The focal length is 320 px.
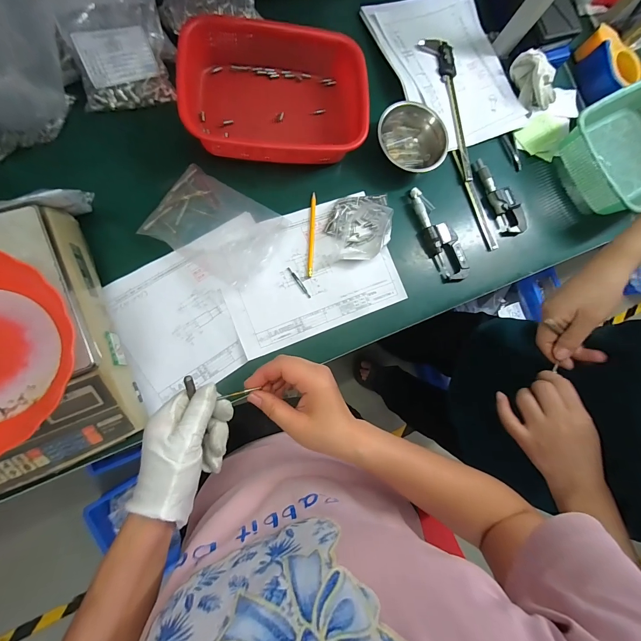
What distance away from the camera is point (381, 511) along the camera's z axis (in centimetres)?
32.9

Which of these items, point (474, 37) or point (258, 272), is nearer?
point (258, 272)

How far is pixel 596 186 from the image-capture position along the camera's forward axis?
581 mm

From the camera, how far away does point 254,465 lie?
36.4 centimetres

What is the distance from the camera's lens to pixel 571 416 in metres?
0.326

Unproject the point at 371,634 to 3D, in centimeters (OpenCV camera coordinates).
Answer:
(2.6, 16.0, 16.2)

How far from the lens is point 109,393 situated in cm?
39.8

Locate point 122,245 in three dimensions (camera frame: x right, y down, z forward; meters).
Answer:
(-0.303, -0.114, 0.487)

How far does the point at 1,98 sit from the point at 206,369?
416 mm

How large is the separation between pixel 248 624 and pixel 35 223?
1.474 ft

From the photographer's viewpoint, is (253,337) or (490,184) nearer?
(253,337)

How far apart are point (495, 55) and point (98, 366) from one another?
86.9 cm

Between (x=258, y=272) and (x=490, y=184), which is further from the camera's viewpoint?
(x=490, y=184)

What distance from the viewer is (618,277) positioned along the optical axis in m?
0.329

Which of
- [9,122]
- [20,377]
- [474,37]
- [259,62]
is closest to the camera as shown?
[20,377]

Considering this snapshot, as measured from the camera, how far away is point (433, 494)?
30.4cm

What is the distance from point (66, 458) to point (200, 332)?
22.7 centimetres

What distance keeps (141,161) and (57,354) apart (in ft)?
1.129

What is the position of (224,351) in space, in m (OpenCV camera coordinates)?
(-0.151, 0.049, 0.503)

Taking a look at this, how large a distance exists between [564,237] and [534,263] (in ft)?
0.261

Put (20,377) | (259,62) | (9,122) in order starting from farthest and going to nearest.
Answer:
1. (259,62)
2. (9,122)
3. (20,377)

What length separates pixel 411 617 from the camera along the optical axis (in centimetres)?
16.7

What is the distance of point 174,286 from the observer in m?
0.496
